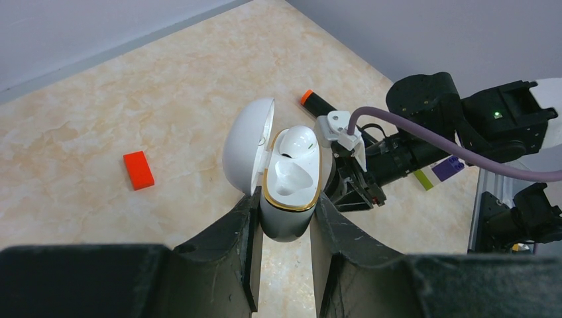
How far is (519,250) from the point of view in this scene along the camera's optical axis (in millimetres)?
572

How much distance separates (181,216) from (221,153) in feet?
0.39

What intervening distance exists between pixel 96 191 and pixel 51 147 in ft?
0.28

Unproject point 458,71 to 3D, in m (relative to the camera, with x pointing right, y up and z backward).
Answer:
(0.441, 0.222, -0.722)

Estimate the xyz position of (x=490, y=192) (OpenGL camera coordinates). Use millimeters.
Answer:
(478, -78, -662)

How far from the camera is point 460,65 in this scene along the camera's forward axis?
71.2 cm

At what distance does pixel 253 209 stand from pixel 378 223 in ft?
1.42

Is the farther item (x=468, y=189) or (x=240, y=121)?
(x=468, y=189)

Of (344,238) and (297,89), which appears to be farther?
(297,89)

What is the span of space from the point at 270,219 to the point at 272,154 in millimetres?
25

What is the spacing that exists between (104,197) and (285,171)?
0.34 metres

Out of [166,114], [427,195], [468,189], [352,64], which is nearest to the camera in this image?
[166,114]

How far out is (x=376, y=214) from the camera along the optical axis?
1.655ft

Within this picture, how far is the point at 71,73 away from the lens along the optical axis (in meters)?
0.43

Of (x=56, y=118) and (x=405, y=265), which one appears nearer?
(x=405, y=265)

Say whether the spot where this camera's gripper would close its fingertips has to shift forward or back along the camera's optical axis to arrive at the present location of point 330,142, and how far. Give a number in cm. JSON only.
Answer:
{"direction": "forward", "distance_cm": 17.6}

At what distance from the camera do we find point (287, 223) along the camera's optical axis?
10.8 cm

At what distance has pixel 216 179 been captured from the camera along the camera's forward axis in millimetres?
427

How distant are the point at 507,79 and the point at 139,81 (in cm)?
80.4

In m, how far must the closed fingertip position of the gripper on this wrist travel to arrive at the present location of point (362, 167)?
0.23

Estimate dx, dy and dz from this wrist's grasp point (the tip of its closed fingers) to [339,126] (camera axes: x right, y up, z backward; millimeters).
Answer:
(62, 56, -183)

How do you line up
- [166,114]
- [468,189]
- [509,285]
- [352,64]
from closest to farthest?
[509,285] < [166,114] < [468,189] < [352,64]

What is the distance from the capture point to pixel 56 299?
31 mm

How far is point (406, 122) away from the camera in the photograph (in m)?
0.29

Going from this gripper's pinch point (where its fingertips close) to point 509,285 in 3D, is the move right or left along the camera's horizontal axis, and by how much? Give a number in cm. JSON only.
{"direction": "right", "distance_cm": 2.5}

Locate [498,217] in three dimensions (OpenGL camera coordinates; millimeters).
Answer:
(422, -116, -561)

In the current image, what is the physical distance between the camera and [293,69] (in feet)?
2.08
